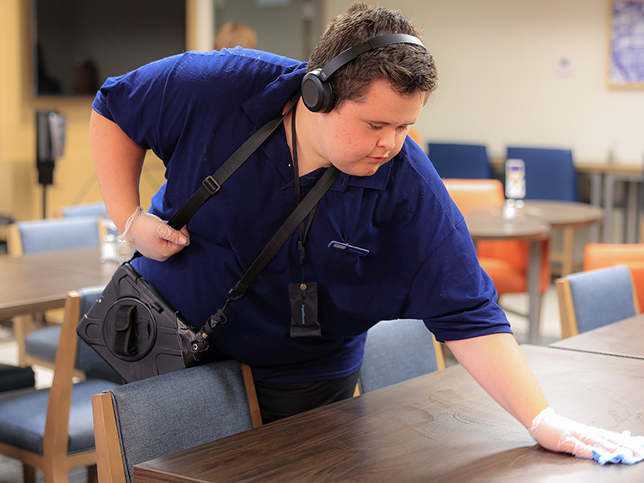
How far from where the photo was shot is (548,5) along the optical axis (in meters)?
7.22

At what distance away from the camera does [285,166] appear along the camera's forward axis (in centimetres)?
147

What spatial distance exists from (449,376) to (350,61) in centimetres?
76

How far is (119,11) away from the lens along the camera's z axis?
6.61 meters

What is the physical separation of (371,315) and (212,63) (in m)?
0.54

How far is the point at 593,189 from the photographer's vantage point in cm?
655

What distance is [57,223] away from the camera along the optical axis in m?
4.00

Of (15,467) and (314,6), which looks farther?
(314,6)

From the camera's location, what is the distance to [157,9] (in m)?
6.94

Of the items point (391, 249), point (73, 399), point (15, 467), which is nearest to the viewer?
point (391, 249)

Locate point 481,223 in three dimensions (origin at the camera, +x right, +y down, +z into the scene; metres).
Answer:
(0.81, -0.09, 4.26)

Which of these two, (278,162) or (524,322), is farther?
(524,322)

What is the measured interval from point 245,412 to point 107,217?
300 cm

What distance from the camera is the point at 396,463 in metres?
1.26

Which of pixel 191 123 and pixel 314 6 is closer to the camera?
pixel 191 123

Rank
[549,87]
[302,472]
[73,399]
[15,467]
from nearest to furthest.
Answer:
[302,472] < [73,399] < [15,467] < [549,87]

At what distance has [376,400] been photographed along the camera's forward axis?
1575mm

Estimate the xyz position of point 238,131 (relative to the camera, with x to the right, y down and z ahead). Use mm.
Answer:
(-146, -194, 1486)

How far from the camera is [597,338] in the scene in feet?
6.75

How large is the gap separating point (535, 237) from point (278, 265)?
9.06ft

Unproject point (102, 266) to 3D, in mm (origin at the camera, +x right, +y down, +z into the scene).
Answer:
(-845, 98, 3286)

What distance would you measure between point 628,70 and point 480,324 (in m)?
6.13

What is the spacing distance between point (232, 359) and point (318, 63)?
0.62 m
